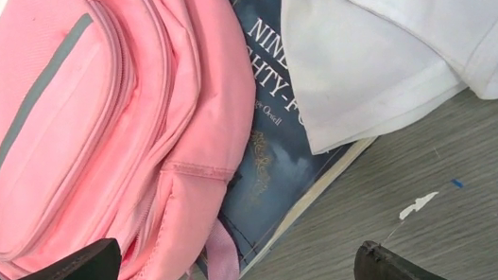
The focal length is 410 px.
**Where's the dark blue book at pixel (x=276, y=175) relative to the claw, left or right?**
Right!

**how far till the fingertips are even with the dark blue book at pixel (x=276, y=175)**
About 4.3in, forward only.

